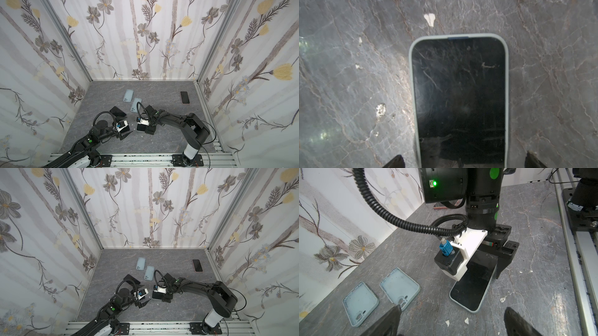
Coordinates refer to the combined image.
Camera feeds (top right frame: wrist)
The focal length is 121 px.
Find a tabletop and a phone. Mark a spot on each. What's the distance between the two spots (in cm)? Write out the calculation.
Tabletop: pixel (342, 82), depth: about 10.2 cm
Phone: pixel (458, 101), depth: about 9.5 cm
Difference in the image plane: about 9.9 cm
Depth difference = 10.2 - 9.5 = 0.7 cm
Distance = sqrt(difference in the image plane^2 + depth difference^2) = sqrt(9.9^2 + 0.7^2) = 9.9 cm
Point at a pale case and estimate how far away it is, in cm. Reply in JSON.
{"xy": [414, 87], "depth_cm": 9.4}
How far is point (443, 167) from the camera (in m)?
0.103
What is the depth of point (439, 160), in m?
0.101
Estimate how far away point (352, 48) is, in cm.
9.9
